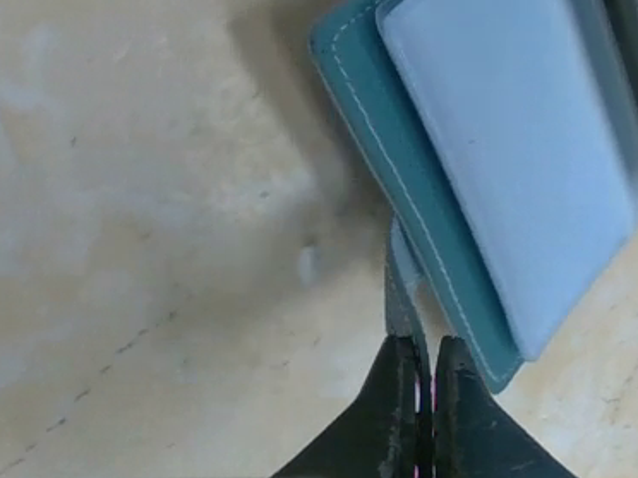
Q1. depth of point [628, 468]
A rough figure will do. Answer in a sentence.
A1. Point [628, 468] sits about 25cm away.

Q2. Distance of point [335, 281] from the lens? A rough figure will do. Tell me briefly.
A2. Approximately 17cm.

Q3. Quick sanity check: point [426, 269] more than 40cm out from the camera?
A3. no

